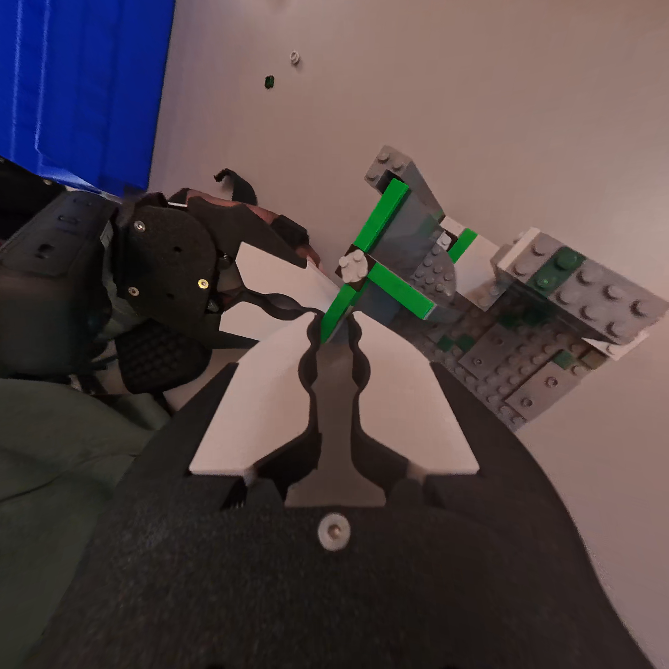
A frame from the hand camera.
[request] How far is the build located at (507, 325) from me, looking through this camera?
1) 15.2 centimetres
2) 22.8 centimetres
[reply] 1) 15.2 centimetres
[request] Compute the depth difference, the blue sheet located at (79, 90) minus the point at (546, 121).
1) 5.2 centimetres
2) 8.0 centimetres
3) 12.1 centimetres
[reply] 3) 12.1 centimetres
[request] Could you estimate how far the point at (153, 351) is from the camera?
1) 54.7 centimetres
2) 31.7 centimetres
[reply] 2) 31.7 centimetres
[request] the point at (650, 337) vs the point at (419, 639), which is further away
1) the point at (419, 639)
2) the point at (650, 337)
[reply] 2) the point at (650, 337)
[request] What depth does the camera see the point at (612, 170) at?
1) 14.1 centimetres
2) 8.5 centimetres
3) 38.8 centimetres
4) 23.4 centimetres
[reply] 1) 14.1 centimetres
